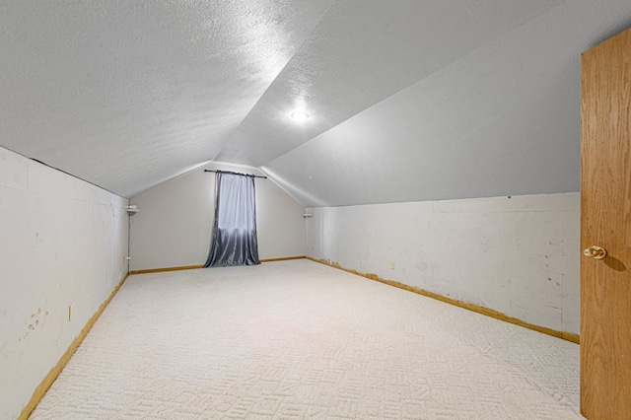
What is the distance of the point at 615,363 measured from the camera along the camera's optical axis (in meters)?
1.15

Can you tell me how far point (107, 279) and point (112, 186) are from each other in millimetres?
997

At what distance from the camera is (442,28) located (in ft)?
4.24

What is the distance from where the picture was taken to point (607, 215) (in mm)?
1178

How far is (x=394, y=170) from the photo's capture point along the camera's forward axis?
300 cm

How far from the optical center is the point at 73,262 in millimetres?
1854

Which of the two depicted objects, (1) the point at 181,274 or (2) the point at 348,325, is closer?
(2) the point at 348,325

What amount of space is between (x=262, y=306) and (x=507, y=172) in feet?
8.63

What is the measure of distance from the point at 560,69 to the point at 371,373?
2.00 m

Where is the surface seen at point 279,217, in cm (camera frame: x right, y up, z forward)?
(-79, -16, 590)

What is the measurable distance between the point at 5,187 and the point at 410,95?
89.0 inches

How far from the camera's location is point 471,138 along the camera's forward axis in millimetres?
2111

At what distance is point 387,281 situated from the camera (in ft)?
12.6

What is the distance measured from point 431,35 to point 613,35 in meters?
0.80

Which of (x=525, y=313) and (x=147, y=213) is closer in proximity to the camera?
(x=525, y=313)

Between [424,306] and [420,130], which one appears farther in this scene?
[424,306]

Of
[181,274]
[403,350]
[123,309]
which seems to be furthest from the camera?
[181,274]

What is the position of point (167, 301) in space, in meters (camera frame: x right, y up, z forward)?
(-1.68, -1.03, 3.04)

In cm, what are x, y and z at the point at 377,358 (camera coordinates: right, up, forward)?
(41, -100, 181)

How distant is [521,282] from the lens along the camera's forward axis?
7.89ft

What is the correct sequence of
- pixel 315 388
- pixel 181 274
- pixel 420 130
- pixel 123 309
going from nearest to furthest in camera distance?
pixel 315 388 < pixel 420 130 < pixel 123 309 < pixel 181 274

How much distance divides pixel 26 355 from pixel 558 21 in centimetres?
289

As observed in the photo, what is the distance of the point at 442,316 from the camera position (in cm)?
258
